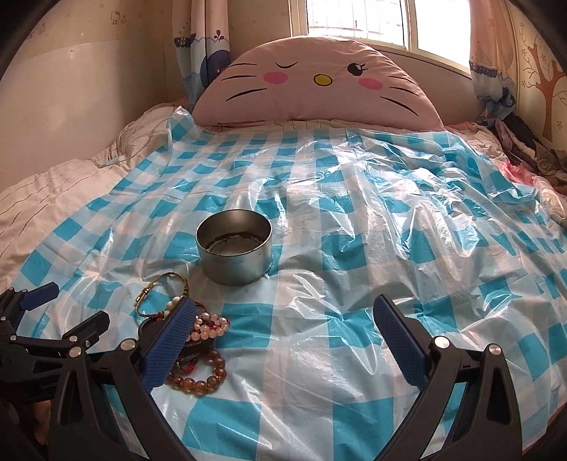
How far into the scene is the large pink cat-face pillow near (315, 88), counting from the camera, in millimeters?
Approximately 721 mm.

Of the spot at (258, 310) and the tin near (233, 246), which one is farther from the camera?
The tin near (233, 246).

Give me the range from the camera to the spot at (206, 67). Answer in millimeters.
Approximately 741 mm.

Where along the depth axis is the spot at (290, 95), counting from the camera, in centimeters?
Approximately 75.5 cm.

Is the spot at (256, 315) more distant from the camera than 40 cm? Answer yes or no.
No.

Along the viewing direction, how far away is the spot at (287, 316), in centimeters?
Approximately 21.9 cm.

